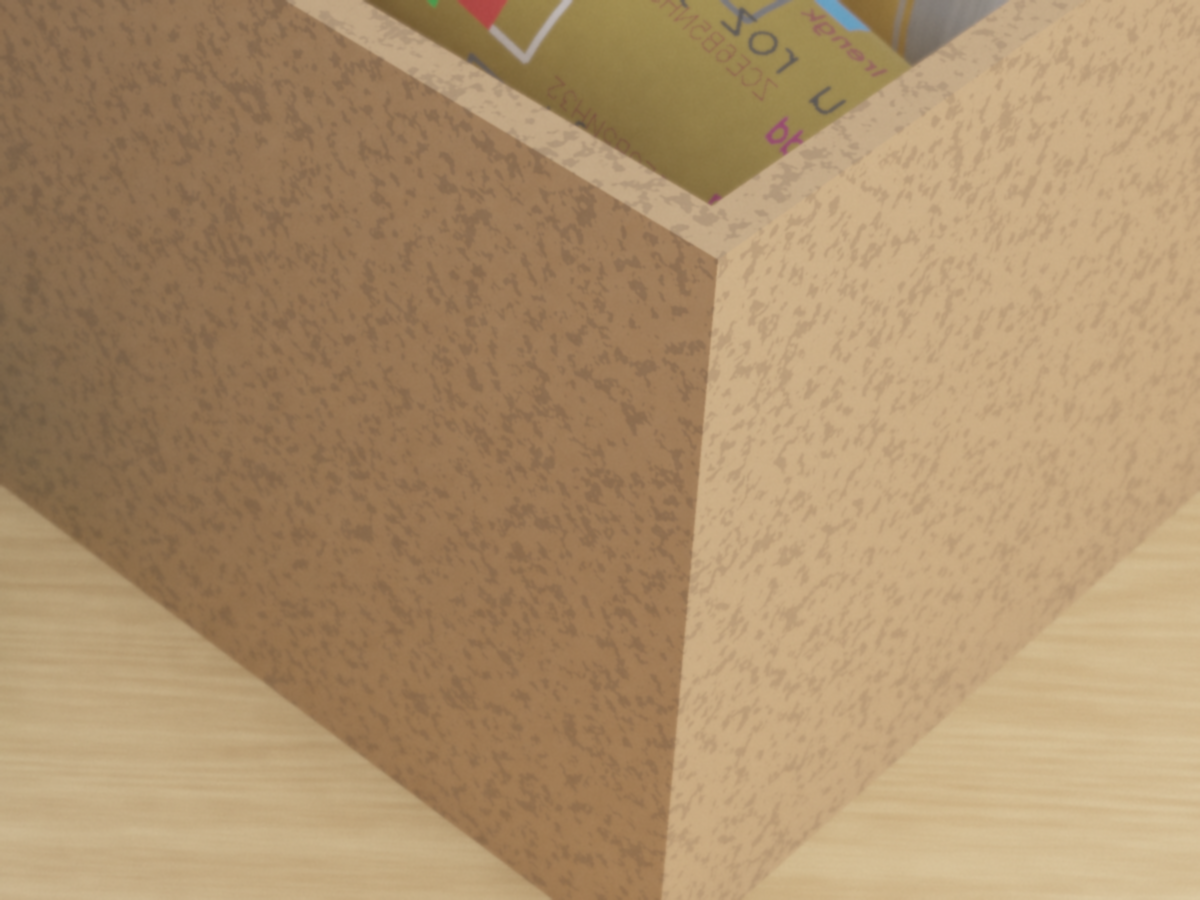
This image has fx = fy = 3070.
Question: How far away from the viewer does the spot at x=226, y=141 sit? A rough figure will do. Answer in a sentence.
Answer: Along the camera's viewing axis, the spot at x=226, y=141 is 20 inches out.

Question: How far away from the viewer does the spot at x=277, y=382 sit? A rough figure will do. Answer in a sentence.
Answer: Along the camera's viewing axis, the spot at x=277, y=382 is 21 inches out.

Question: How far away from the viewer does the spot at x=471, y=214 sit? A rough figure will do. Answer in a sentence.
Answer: Along the camera's viewing axis, the spot at x=471, y=214 is 19 inches out.

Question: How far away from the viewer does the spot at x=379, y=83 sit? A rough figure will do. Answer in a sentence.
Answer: Along the camera's viewing axis, the spot at x=379, y=83 is 19 inches out.

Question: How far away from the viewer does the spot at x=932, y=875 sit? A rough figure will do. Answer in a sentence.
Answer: Along the camera's viewing axis, the spot at x=932, y=875 is 23 inches out.

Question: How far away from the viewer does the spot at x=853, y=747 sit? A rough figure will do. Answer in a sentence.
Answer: Along the camera's viewing axis, the spot at x=853, y=747 is 23 inches out.

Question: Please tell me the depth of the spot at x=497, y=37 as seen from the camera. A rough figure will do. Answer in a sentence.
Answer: The estimated depth of the spot at x=497, y=37 from the camera is 23 inches.

